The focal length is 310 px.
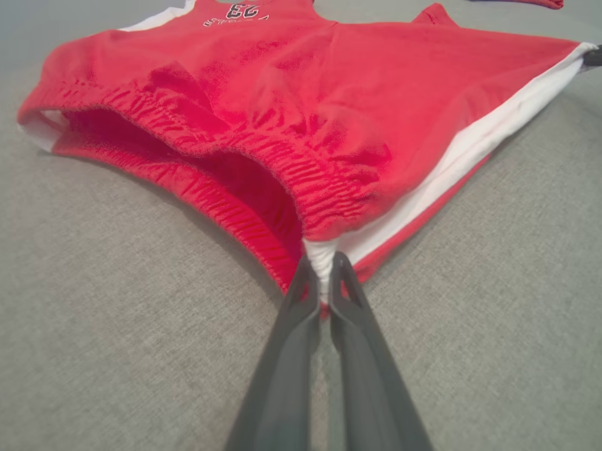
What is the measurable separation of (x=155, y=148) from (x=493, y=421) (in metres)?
0.196

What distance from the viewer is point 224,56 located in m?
0.206

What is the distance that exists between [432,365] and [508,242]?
0.088 m

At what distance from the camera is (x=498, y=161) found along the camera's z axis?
0.195m

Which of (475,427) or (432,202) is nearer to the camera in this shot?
(475,427)

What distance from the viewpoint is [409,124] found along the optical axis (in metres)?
0.174

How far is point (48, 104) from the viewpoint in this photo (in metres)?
0.152

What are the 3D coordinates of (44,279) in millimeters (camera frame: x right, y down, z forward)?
(-101, 21, 127)

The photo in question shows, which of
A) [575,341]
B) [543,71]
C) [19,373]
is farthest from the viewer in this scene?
[543,71]

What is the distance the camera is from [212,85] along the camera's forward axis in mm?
187

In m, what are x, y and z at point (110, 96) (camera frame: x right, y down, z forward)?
(-0.085, -0.058, 0.145)

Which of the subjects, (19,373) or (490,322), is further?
(490,322)

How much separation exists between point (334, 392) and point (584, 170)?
0.761 feet

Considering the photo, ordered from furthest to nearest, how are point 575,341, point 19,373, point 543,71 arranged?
point 543,71 → point 575,341 → point 19,373

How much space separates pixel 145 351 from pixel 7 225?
0.301 ft

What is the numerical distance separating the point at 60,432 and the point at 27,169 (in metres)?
0.132

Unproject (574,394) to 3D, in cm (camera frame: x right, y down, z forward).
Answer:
(11.9, 7.4, 11.6)

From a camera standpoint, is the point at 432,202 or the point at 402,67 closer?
the point at 432,202

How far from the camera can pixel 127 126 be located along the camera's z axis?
16.4cm

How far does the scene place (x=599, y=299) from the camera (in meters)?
0.143

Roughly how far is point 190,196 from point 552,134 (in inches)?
10.21

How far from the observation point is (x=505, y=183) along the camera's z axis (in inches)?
7.27

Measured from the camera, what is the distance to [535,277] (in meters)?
0.149
